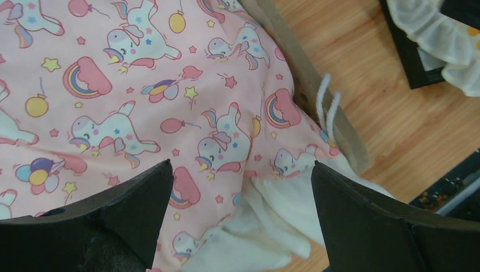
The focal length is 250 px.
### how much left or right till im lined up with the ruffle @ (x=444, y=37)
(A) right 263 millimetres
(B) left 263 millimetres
(A)

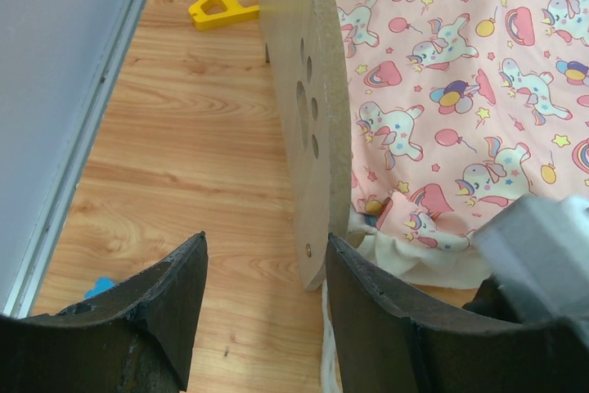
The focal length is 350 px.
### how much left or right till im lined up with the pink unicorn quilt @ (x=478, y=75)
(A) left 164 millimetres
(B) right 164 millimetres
(B)

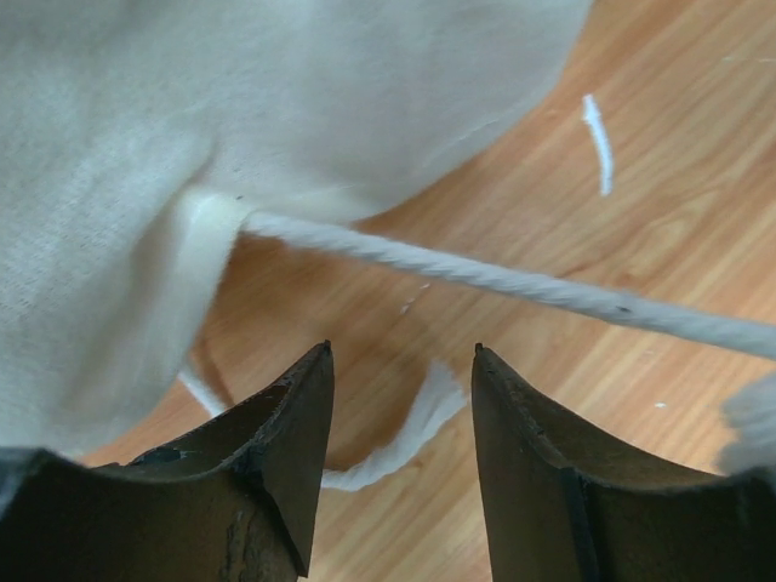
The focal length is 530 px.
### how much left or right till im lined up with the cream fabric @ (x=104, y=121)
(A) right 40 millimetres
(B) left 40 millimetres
(B)

